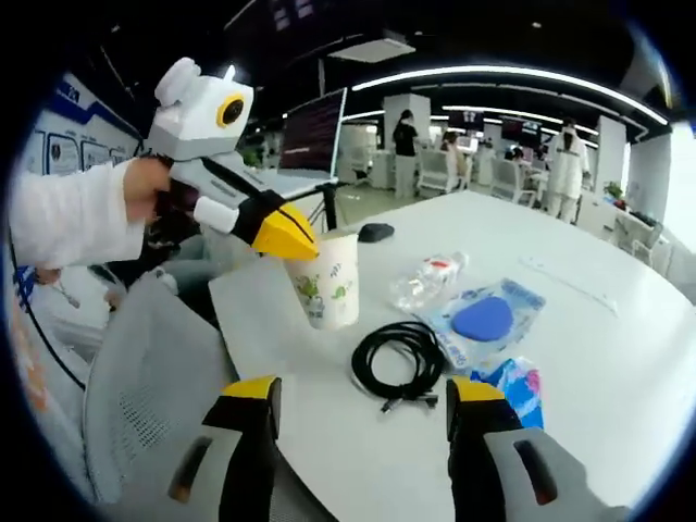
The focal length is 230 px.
Looking at the paper cup, how wide is it?
2.2 inches.
